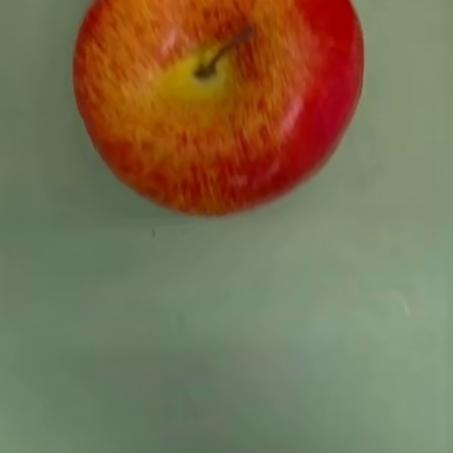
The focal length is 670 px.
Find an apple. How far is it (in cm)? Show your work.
Location: (218, 43)
Endpoints: (87, 130), (351, 5)
Span in the image = √((351 - 87)² + (130 - 5)²) = 292 px
Real span ≈ 7.2 cm
Depth = focal length × real span / span in the image = 670 × 7.2 / 292 = 16.5 cm
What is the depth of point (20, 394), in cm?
25.7
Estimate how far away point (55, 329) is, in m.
0.250
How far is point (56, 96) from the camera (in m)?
0.234
